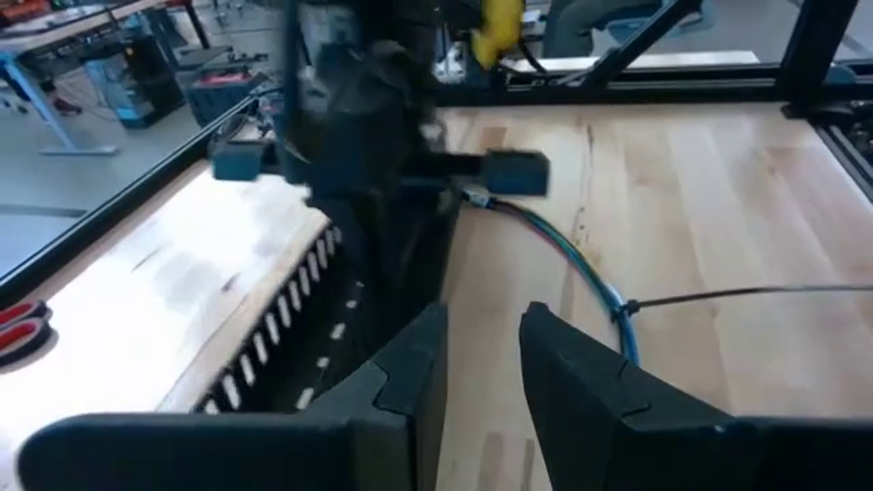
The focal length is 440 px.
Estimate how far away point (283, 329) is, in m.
0.323
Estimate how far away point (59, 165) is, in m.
3.202
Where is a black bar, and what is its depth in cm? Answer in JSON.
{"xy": [816, 32], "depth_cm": 45.6}
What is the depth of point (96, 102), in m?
3.836
